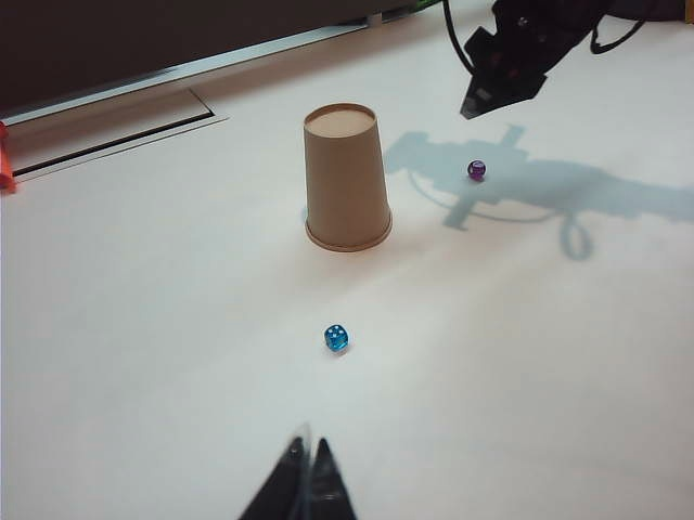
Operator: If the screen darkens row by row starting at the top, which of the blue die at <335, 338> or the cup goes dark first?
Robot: the cup
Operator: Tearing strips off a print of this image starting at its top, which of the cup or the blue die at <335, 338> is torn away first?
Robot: the cup
